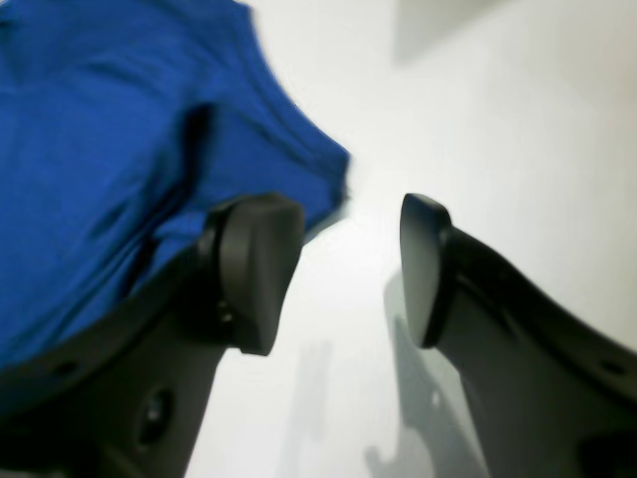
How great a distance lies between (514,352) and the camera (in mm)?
62

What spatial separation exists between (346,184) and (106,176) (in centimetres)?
19.3

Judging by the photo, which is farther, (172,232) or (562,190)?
(172,232)

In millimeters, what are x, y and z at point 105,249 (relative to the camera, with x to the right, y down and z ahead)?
(-151, 8, 277)

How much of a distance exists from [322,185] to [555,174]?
0.12 meters

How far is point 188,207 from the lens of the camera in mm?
253

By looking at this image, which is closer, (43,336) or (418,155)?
(418,155)

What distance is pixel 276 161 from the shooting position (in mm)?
230

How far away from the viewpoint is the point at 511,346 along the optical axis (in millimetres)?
63

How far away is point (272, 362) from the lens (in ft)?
0.68

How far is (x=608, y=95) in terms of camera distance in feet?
0.52

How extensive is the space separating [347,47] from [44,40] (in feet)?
1.01

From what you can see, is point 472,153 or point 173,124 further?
point 173,124

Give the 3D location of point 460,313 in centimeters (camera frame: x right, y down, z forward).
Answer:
(3.2, 1.7, 7.9)

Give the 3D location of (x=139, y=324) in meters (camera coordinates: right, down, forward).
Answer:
(-0.032, 0.015, 0.069)

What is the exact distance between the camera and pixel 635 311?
0.14 meters

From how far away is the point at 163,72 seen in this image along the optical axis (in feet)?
0.94

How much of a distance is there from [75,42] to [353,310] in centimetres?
34.7

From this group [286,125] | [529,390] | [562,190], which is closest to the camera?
[529,390]

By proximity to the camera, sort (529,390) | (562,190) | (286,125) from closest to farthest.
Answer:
(529,390) < (562,190) < (286,125)

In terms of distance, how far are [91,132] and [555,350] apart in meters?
0.35

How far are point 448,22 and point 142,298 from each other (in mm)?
213

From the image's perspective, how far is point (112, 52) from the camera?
12.55 inches
